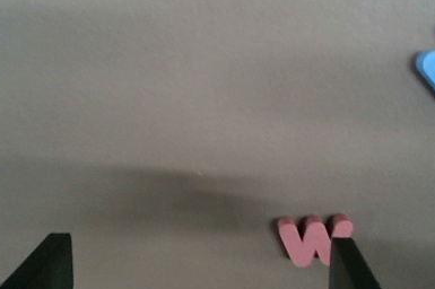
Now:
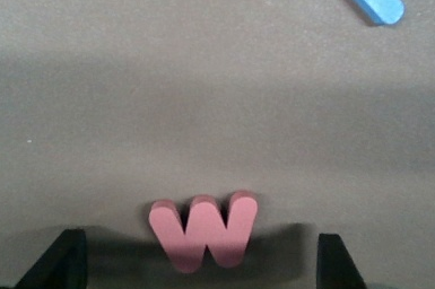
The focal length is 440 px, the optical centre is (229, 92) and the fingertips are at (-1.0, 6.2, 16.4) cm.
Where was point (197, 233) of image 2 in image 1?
[310, 241]
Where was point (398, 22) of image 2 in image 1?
out of view
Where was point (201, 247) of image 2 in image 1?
[312, 251]
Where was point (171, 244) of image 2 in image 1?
[292, 247]
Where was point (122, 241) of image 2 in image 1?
[256, 241]
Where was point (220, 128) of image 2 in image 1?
[329, 171]
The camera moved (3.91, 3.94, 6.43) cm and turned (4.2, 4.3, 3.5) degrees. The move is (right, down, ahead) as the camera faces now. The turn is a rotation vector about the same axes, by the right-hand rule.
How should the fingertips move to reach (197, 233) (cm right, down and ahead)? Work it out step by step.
Match in image 1: (310, 241)
Lens distortion: small
Without the rotation = (310, 241) rotated by (-4.2, -4.3, -3.5) degrees = (288, 272)
Disparity in x = 288 - 197 = 91 px
Pixels from centre = 288 - 229 = 59 px
Depth = (focal length * move right - pixels from centre * move ahead) / disparity = (440 * 3.91 - 59 * 6.43) / 91 = (1720.4 - 379.37) / 91 = 1341.03 / 91 = 14.7 cm
Right of the camera = (x - centre x) * depth / focal length = (197 - 229) * 14.7 / 440 = -1.1 cm
Down from the camera = (y - centre y) * depth / focal length = (233 - 92) * 14.7 / 440 = 4.7 cm
Offset = (right, down, depth) - fingertips = (-1.1, 4.7, 14.7) - (-1.0, 6.2, 16.4) = (-0.1, -1.5, -1.7) cm
Between the fingers? maybe
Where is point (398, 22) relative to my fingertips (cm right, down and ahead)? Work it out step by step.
Match in image 1: out of view, so can't triangulate
Estimated depth ≈ 15.2 cm
Right of the camera = (x - centre x) * depth / focal length = (398 - 229) * 15.2 / 440 = 5.8 cm
Down from the camera = (y - centre y) * depth / focal length = (22 - 92) * 15.2 / 440 = -2.4 cm
Offset = (right, down, depth) - fingertips = (5.8, -2.4, 15.2) - (-1.0, 6.2, 16.4) = (6.8, -8.6, -1.2) cm
Between the fingers? no
